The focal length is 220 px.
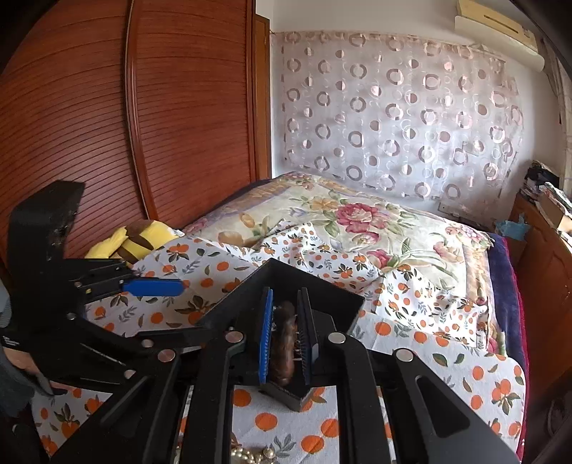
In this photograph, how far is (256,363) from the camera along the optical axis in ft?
0.226

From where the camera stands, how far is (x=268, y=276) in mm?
277

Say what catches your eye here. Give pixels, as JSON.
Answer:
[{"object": "dark wooden bead bracelet", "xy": [284, 342]}]

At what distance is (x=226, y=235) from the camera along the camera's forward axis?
0.800 m

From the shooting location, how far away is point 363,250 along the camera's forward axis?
80.6 cm

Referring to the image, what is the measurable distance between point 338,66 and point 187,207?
170.3 centimetres

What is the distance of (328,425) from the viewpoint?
0.149 metres

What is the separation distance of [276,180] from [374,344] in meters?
1.208

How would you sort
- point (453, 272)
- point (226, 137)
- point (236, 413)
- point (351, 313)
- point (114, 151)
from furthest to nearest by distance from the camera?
1. point (226, 137)
2. point (453, 272)
3. point (114, 151)
4. point (351, 313)
5. point (236, 413)

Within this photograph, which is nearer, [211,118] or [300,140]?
[211,118]

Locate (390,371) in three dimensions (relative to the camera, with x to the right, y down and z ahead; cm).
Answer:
(3.8, 4.7, 6.3)

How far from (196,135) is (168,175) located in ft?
0.750

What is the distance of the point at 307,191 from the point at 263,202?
0.304 meters

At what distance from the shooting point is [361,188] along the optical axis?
192.9 centimetres

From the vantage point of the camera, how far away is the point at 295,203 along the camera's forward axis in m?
1.104

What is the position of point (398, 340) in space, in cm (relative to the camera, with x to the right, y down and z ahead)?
(13.6, 12.0, 22.1)

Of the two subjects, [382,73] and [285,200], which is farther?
[382,73]

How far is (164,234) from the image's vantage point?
1.862ft
